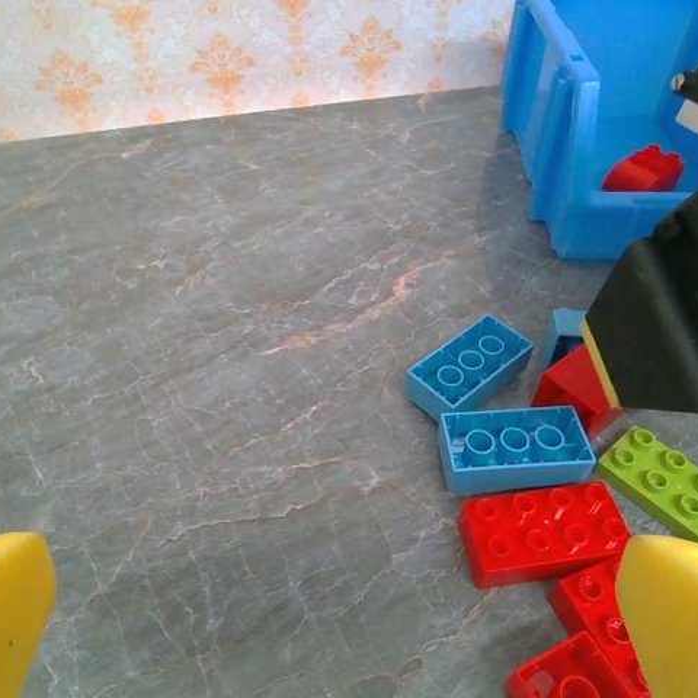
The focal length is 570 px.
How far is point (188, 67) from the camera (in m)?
0.530
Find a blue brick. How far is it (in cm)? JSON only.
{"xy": [535, 447], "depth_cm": 26.1}
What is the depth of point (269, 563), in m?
0.247
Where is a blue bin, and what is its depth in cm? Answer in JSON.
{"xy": [620, 57], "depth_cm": 47.4}
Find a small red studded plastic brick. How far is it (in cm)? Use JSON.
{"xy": [532, 534], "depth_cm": 23.1}
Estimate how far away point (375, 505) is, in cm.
26.4
